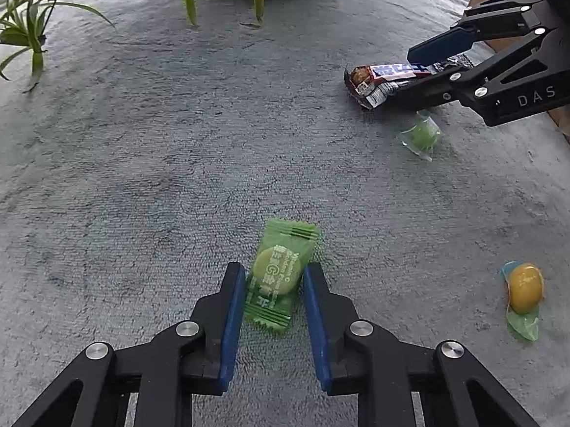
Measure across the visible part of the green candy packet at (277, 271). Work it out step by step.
Physical size ≈ 4.8 cm
Endpoints: (259, 325), (295, 221)
Size in pixels = √((295 − 259)² + (325 − 221)²) = 110 px
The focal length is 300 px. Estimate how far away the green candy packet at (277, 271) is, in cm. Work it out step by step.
Depth = focal length × physical size ÷ size in pixels = 300 × 4.8 ÷ 110 = 13.1 cm
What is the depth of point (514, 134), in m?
0.20
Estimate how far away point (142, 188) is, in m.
0.14
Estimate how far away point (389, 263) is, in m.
0.14
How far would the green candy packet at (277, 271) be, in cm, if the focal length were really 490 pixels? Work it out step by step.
Depth = focal length × physical size ÷ size in pixels = 490 × 4.8 ÷ 110 = 21.4 cm
